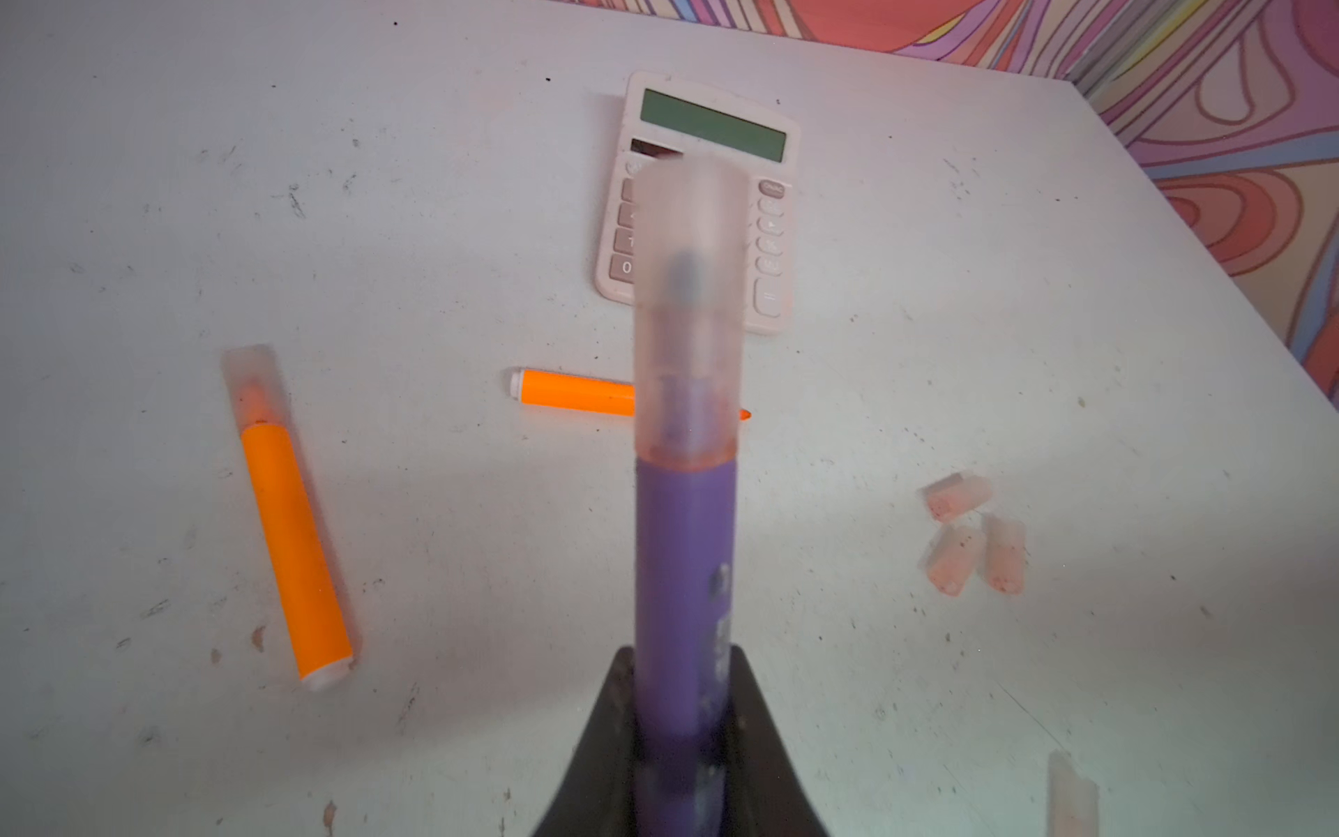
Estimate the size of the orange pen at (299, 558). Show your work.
True size ≈ 13.9 cm
Opposite edges: (246, 347), (331, 684)
Size in the image = √((331 − 246)² + (684 − 347)²) = 348 px
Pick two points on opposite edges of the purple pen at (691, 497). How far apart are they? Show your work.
True size ≈ 1.3 cm
Opposite edges: (637, 496), (735, 498)
Size in the image = √((735 − 637)² + (498 − 496)²) = 98 px
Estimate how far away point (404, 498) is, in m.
0.200
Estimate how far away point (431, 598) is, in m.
0.188
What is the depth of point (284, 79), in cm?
27.5
